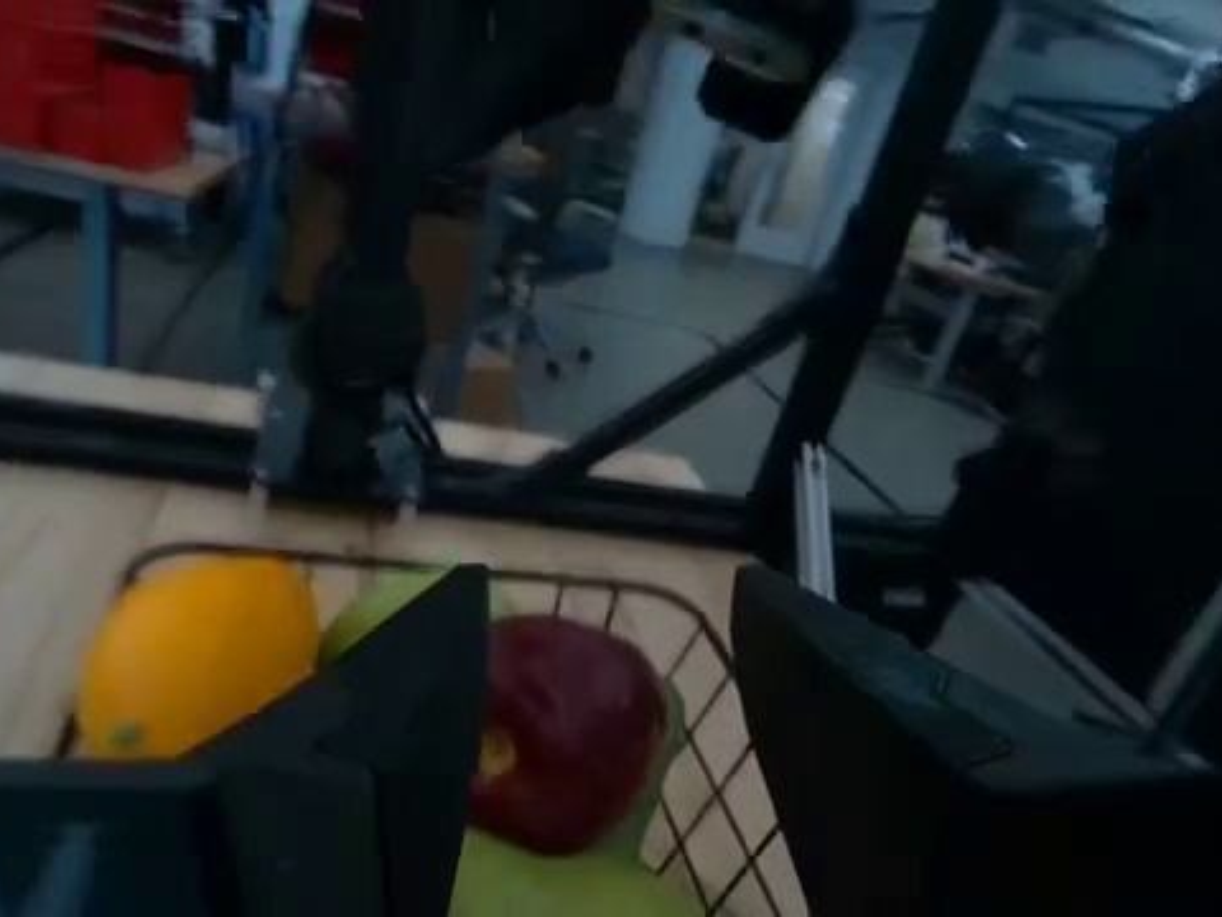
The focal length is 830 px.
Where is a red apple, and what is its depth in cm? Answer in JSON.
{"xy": [579, 709], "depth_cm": 21.6}
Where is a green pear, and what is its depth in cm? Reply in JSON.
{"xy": [495, 874], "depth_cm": 19.3}
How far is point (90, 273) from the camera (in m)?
2.211
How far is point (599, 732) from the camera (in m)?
0.216
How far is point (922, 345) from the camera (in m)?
4.900
